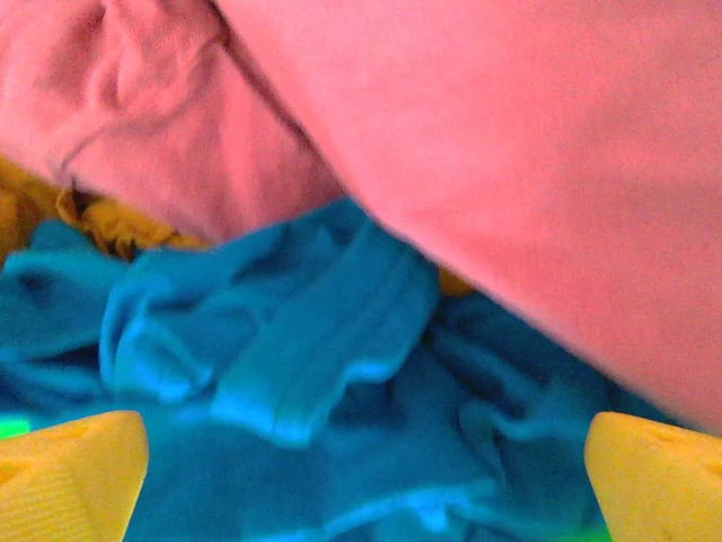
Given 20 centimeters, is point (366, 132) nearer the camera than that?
Yes
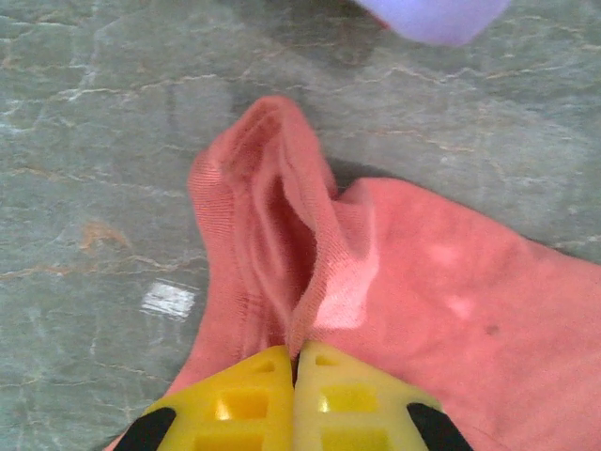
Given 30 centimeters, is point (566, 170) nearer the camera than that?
Yes
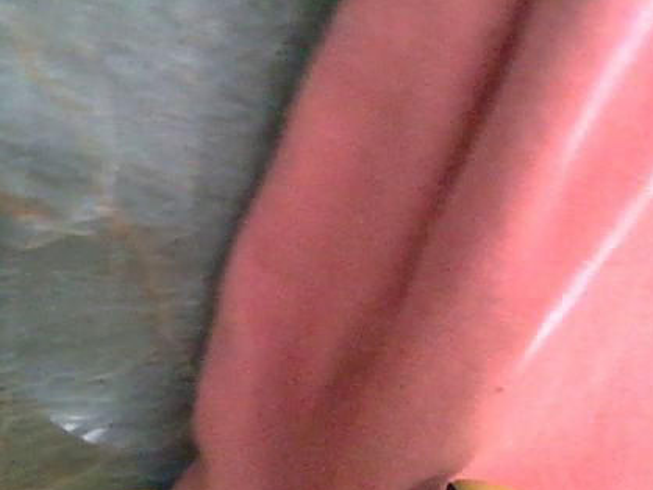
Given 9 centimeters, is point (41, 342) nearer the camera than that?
Yes
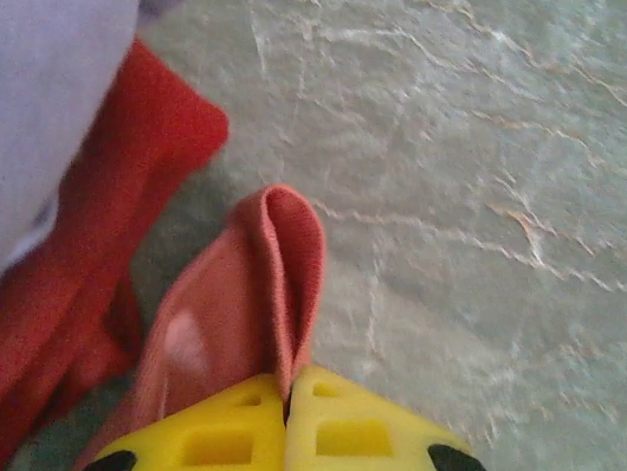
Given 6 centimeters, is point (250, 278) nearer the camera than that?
No
